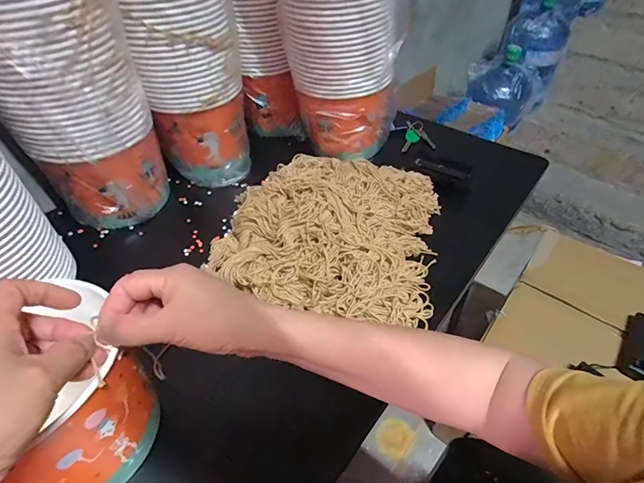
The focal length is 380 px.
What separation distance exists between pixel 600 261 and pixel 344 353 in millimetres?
1021

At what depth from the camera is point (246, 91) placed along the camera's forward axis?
70.4cm

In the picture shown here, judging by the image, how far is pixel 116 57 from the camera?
47.2 centimetres

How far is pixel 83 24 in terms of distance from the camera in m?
0.425

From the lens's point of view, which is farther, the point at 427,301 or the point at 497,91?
the point at 497,91

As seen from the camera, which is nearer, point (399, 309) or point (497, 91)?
point (399, 309)

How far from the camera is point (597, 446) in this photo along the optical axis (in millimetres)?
224

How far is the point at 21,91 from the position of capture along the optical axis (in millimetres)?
426

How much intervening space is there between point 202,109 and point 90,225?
0.244m

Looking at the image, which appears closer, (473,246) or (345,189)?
(345,189)

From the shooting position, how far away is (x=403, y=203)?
54.4 centimetres

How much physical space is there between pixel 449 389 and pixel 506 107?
1520 millimetres

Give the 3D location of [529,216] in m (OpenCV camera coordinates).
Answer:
(0.962, -0.113, 1.698)

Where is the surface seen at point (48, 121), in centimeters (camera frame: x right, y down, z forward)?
(-31.5, -13.9, 45.8)

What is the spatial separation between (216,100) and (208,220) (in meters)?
0.197

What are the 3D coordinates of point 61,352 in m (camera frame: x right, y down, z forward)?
(-0.156, 0.067, 0.238)

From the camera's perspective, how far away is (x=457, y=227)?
71.6 centimetres

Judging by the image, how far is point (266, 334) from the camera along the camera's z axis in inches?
10.91

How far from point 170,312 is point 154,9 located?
1.373 feet

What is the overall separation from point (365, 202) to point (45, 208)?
0.508 meters

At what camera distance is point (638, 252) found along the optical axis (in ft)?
5.230

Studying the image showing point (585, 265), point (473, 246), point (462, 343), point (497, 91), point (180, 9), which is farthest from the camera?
point (497, 91)

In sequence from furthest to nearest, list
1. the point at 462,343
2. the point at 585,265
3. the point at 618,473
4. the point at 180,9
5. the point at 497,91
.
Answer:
the point at 497,91 → the point at 585,265 → the point at 180,9 → the point at 462,343 → the point at 618,473
